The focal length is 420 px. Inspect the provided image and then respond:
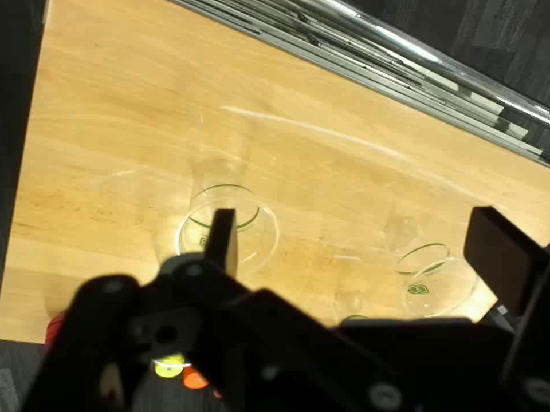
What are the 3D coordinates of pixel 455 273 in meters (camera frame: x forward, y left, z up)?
(0.581, -0.252, -0.095)

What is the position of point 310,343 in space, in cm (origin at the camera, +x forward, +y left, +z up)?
(7.8, -0.7, -2.6)

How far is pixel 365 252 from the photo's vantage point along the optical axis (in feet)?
1.76

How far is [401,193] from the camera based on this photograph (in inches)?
19.79

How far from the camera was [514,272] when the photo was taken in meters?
0.13

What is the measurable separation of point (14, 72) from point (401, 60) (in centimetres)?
110.8

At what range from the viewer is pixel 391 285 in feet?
1.88

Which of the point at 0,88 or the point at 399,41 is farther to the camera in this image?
the point at 0,88

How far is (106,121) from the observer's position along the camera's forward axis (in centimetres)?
41.3

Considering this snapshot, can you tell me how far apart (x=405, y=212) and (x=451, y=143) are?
0.10 m

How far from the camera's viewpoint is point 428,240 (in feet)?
1.78

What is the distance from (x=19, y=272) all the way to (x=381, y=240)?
16.96 inches

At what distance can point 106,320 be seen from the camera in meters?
0.09

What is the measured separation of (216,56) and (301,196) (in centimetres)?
17.8

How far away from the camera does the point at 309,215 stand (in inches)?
19.61

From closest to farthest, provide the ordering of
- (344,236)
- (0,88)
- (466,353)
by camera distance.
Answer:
(466,353) → (344,236) → (0,88)

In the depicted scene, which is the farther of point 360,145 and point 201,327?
point 360,145

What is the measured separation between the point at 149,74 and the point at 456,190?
0.37 m

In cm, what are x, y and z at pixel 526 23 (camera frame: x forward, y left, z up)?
(130.0, -78.8, 57.3)

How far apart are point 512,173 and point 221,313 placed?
1.720 ft

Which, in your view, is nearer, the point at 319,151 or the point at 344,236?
the point at 319,151

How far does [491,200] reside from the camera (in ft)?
1.74

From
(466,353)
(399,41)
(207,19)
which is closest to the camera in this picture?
(466,353)
